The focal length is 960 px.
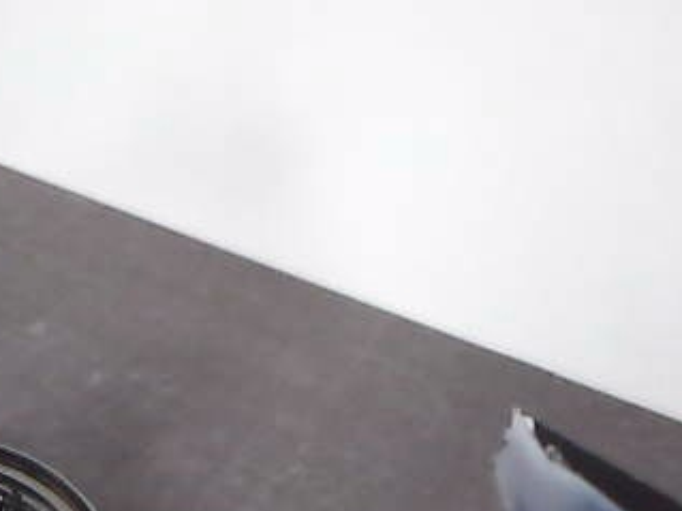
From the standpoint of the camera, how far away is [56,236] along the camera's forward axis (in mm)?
920

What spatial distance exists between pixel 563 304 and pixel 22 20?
55.8cm

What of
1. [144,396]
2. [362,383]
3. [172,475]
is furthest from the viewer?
[362,383]

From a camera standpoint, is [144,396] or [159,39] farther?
[159,39]

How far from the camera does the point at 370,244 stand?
2.903 ft

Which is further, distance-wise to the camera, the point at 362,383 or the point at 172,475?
the point at 362,383

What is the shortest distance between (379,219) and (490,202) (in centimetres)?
10.2

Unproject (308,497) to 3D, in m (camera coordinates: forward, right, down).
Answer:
(0.716, -0.024, 0.179)

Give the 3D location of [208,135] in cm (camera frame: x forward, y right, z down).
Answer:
(88.5, -12.2, -11.2)

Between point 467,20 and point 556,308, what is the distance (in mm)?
263

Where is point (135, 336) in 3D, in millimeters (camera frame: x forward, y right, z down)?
(822, -177, 71)

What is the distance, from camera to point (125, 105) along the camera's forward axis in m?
0.901

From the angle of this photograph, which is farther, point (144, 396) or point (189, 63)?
point (189, 63)

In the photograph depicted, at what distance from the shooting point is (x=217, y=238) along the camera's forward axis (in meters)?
0.945

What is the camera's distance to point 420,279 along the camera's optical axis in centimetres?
88.5

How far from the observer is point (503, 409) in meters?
0.834

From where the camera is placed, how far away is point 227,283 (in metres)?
0.910

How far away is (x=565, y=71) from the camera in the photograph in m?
0.736

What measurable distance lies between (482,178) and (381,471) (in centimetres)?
25.1

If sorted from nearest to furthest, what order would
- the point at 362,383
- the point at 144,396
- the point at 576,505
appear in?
the point at 576,505 → the point at 144,396 → the point at 362,383

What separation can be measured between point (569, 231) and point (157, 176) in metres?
0.388

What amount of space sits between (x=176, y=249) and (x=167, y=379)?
188 millimetres

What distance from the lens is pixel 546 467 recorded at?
118mm
